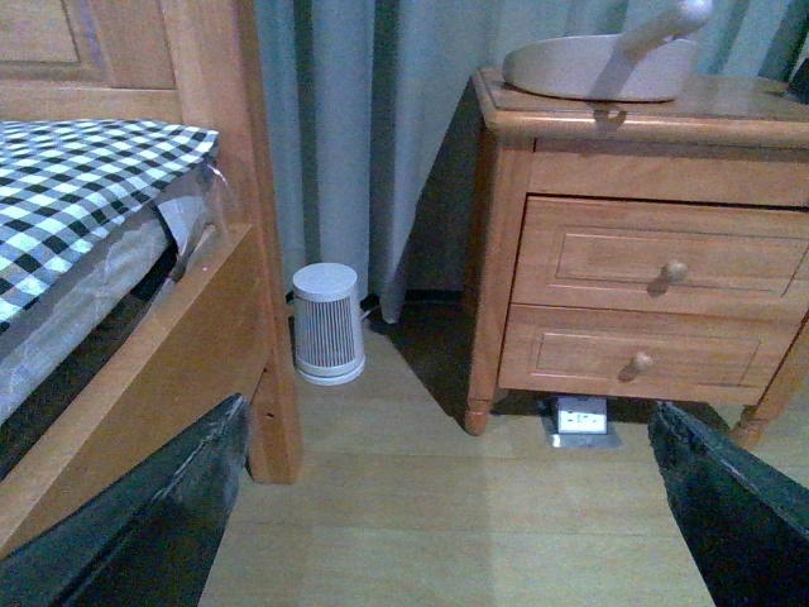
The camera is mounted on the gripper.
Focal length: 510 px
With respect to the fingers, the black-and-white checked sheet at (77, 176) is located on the left.
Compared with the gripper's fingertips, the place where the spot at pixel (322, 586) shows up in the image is lower.
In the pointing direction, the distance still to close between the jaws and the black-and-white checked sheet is 9 in.
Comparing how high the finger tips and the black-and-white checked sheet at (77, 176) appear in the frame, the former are lower.
